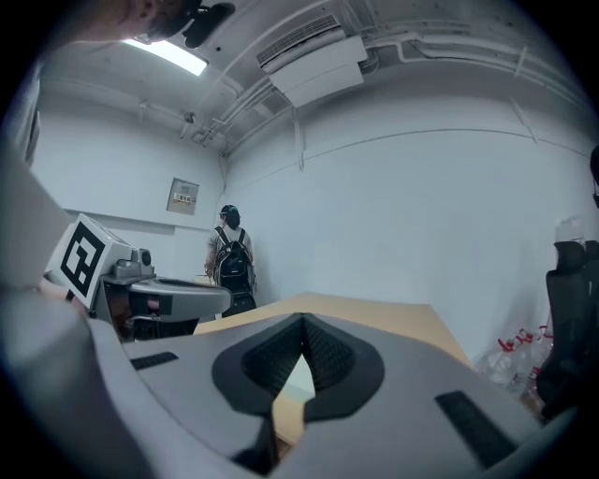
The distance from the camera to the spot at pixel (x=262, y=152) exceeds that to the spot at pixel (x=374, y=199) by 0.86 meters.
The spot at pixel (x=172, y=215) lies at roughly 1.73 meters from the camera.
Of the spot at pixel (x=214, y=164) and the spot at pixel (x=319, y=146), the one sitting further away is the spot at pixel (x=214, y=164).
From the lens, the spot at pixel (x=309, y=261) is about 1.34 meters away.
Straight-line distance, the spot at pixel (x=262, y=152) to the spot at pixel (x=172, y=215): 1.72 meters.
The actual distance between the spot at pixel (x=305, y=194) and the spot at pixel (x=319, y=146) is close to 0.57 meters.
